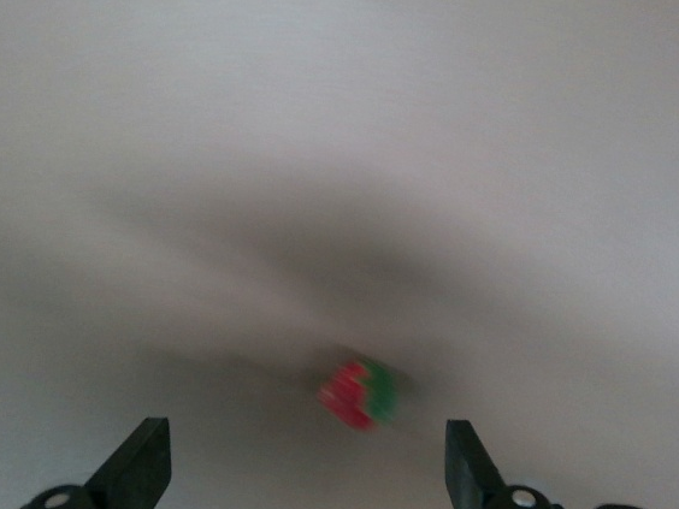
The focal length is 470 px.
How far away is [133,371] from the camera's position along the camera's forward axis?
0.23 m

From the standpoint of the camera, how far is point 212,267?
224 millimetres

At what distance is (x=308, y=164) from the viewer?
0.21m

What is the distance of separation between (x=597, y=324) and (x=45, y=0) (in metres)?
0.30

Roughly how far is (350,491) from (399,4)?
0.25 meters

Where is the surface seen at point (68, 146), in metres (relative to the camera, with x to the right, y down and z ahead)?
(-0.122, -0.049, 0.207)

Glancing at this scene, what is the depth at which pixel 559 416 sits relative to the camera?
0.827ft

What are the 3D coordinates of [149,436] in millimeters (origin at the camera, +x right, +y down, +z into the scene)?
(-55, 53, 135)

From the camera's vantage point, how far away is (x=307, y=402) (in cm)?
24.3

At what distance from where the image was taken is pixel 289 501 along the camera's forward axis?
0.26 metres

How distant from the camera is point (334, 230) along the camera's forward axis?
222 millimetres

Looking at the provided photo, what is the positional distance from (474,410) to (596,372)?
0.07 metres

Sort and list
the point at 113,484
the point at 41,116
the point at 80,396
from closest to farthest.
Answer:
the point at 113,484, the point at 41,116, the point at 80,396

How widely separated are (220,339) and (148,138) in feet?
0.33

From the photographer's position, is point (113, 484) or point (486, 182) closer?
point (113, 484)

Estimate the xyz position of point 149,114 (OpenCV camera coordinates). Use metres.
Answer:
(-0.084, -0.062, 0.206)

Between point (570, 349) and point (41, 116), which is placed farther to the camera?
point (570, 349)

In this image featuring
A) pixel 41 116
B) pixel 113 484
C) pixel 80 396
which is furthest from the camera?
pixel 80 396

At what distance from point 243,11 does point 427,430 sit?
0.735 feet

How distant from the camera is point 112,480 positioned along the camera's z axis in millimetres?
114

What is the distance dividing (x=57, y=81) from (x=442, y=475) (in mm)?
273

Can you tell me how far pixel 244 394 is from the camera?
240mm

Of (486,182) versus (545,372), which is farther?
(545,372)
